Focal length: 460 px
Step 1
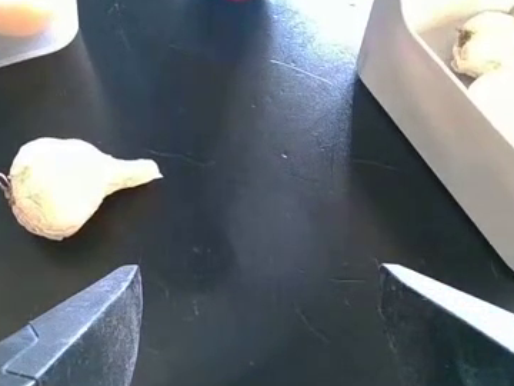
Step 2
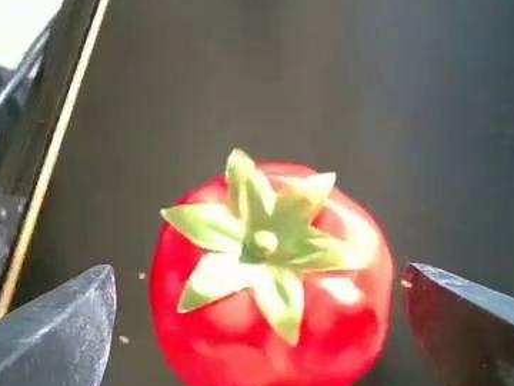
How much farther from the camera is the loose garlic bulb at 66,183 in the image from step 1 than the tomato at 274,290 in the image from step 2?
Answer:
9.2 centimetres.
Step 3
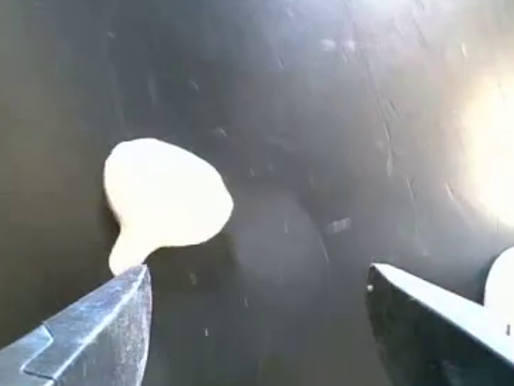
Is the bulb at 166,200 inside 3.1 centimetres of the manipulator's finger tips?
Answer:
No.
